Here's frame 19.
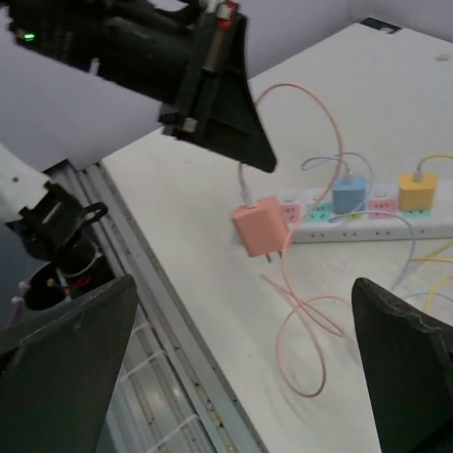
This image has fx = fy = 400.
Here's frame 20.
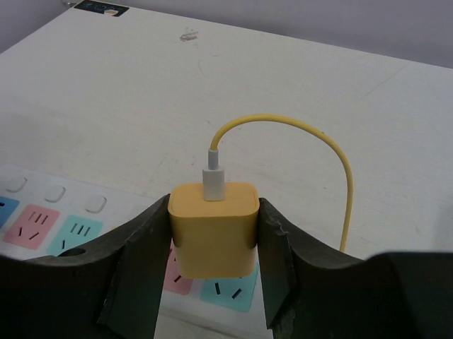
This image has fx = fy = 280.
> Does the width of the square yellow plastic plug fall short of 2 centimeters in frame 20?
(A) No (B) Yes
(A) No
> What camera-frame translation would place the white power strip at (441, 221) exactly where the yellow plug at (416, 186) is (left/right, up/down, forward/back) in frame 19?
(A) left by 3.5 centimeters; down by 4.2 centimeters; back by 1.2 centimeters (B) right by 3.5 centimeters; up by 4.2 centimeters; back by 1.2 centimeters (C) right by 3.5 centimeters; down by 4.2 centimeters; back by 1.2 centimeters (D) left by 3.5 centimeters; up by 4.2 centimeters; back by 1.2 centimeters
(D) left by 3.5 centimeters; up by 4.2 centimeters; back by 1.2 centimeters
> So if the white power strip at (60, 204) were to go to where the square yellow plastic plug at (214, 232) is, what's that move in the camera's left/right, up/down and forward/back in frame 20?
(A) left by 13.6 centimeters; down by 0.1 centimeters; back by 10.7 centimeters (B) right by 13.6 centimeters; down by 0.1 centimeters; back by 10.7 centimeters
(B) right by 13.6 centimeters; down by 0.1 centimeters; back by 10.7 centimeters
